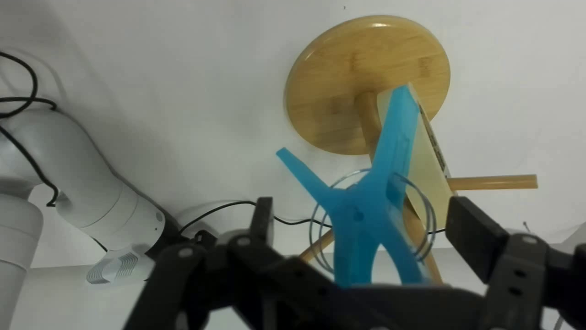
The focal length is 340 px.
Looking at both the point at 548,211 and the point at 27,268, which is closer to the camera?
the point at 27,268

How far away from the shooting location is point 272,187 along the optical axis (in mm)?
463

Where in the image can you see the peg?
[359,206]

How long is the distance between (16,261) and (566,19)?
0.513m

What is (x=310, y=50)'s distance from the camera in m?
0.303

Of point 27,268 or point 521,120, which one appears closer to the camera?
point 27,268

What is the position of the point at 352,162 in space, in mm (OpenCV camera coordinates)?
(75, -4, 428)

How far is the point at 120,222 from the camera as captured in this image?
40.6 centimetres

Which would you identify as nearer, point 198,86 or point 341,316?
point 341,316

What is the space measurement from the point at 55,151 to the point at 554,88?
0.512 meters

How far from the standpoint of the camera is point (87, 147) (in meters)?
0.369

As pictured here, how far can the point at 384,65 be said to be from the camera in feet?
1.013

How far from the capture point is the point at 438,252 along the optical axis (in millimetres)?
620

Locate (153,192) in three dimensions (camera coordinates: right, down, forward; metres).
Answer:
(-0.192, 0.036, 0.459)

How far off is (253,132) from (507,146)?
1.021ft

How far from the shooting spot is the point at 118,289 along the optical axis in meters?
0.602

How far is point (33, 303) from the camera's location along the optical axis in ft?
1.941

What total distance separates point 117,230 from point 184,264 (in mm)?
358
